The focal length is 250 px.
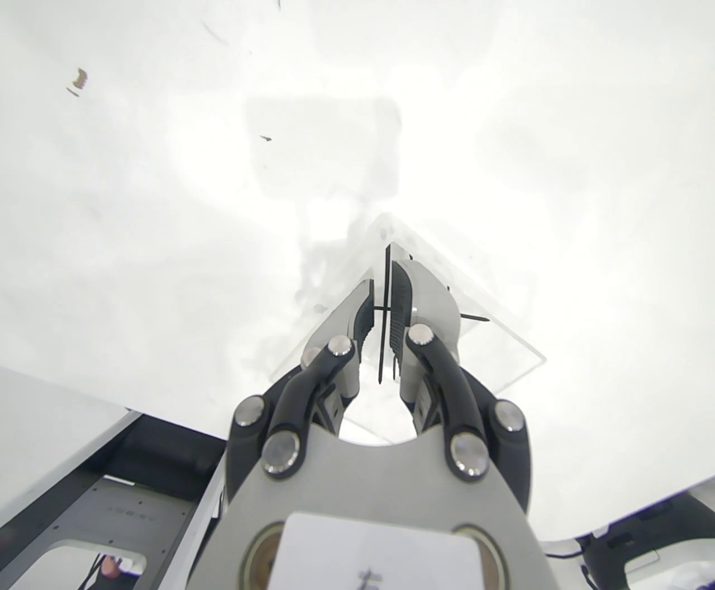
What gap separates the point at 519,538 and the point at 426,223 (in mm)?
111

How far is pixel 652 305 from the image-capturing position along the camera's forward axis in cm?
14.6

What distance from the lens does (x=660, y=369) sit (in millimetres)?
167

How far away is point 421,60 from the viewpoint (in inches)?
3.88

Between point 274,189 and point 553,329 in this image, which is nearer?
point 274,189

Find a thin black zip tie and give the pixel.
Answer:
[384,328]

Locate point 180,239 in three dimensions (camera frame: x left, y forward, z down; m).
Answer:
(0.107, 0.134, -0.019)

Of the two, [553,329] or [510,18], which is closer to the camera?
[510,18]

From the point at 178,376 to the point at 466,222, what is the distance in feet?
0.720

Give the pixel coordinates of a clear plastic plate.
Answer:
[497, 349]

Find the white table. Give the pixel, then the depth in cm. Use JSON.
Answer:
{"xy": [166, 196], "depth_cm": 12.4}

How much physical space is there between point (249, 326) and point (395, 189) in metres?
0.123

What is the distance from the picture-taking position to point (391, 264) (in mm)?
125

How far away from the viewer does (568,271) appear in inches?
5.40

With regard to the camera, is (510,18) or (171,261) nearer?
(510,18)

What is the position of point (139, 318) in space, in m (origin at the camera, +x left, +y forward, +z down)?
(0.151, 0.157, 0.026)

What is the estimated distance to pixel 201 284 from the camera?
0.145 meters

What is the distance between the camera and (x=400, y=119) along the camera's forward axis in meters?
0.107

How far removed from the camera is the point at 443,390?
7.1cm

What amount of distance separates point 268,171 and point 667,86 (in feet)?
0.568
